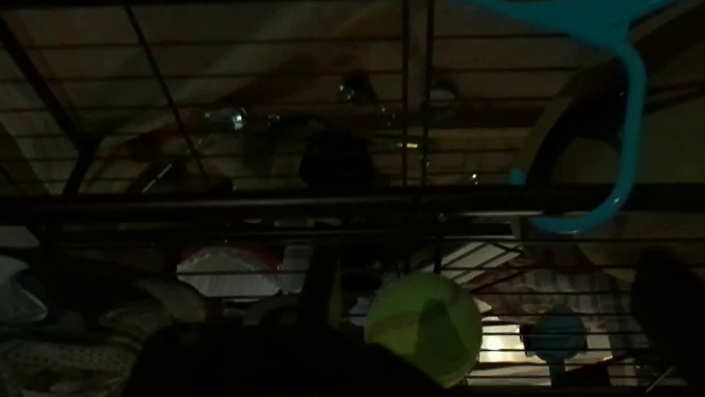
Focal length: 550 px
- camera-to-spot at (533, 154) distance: 14.7 inches
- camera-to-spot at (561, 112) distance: 14.1 inches
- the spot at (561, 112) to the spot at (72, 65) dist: 19.5 inches
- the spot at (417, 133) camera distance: 25.2 inches
